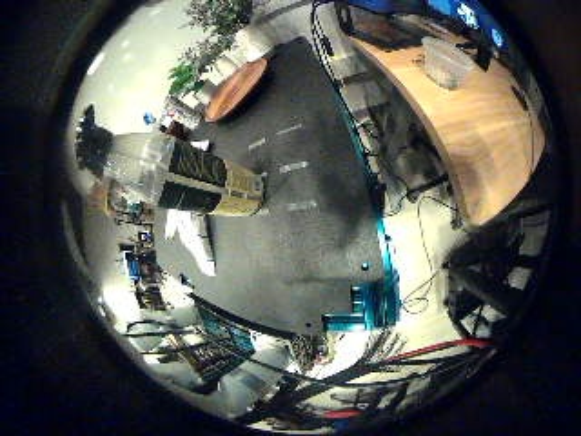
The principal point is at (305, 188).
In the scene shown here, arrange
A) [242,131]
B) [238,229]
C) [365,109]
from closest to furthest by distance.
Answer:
1. [238,229]
2. [242,131]
3. [365,109]

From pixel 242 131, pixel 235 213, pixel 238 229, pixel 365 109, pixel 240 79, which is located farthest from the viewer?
pixel 365 109

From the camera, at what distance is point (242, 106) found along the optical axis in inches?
13.23

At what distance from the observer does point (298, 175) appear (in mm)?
211

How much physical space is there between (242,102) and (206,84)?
1.008ft

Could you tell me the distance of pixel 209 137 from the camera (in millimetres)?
366

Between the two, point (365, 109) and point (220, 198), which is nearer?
point (220, 198)

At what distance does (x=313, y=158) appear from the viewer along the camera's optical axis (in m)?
0.209

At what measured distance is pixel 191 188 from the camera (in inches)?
4.27

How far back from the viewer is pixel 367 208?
16.6cm

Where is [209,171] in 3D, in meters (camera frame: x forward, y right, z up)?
(0.129, -0.112, 0.014)

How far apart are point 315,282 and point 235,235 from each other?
16.9 cm

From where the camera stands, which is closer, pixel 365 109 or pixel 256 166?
pixel 256 166

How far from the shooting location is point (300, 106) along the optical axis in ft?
0.815

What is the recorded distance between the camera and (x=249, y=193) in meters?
0.188

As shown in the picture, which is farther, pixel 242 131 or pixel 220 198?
pixel 242 131

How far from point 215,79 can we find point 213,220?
687 mm

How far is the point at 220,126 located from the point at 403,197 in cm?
105.5

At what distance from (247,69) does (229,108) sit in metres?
0.181

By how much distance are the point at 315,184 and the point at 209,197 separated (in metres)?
0.139

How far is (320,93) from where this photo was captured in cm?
24.1

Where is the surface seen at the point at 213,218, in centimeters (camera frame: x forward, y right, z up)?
(26.4, -22.3, -8.1)

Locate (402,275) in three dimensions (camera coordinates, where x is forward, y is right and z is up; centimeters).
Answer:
(73.9, 66.6, -66.3)
